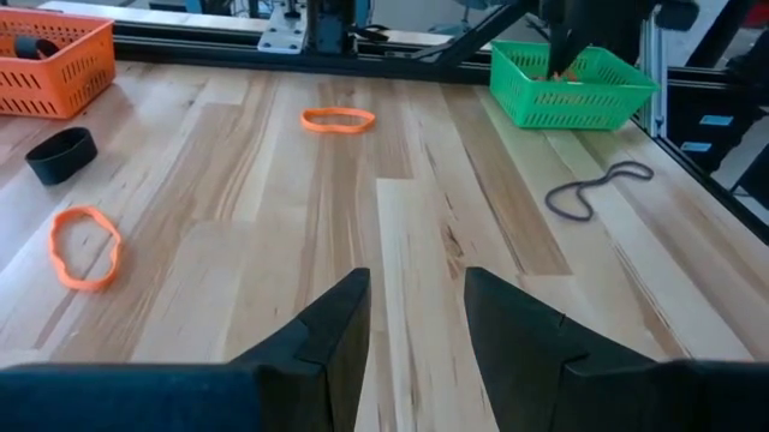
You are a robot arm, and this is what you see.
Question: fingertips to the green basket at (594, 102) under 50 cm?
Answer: yes

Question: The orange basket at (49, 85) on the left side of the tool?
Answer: yes

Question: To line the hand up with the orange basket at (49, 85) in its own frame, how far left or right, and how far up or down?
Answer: left 28.5 cm / up 5.1 cm

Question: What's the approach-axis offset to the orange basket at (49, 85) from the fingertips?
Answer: 23.4 cm

